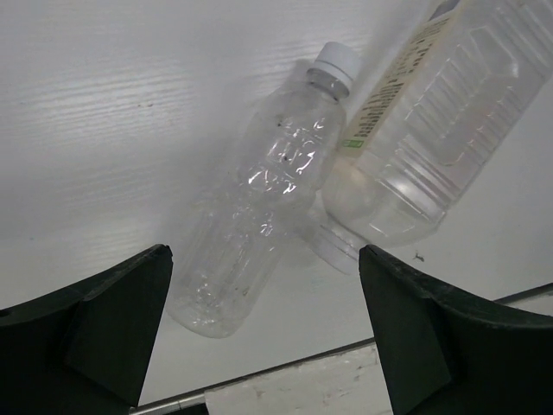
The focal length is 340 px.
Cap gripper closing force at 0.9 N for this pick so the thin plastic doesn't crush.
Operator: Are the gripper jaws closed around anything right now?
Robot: No, they're open
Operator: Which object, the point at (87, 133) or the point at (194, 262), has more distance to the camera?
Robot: The point at (194, 262) is further.
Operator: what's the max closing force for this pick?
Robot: 0.9 N
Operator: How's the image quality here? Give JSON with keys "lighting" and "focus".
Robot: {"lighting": "dim", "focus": "slightly soft"}
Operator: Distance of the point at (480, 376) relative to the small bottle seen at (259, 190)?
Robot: About 203 mm apart.
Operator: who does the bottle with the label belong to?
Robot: Can't tell from the photo
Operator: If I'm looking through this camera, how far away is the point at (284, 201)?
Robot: That's 249 mm.
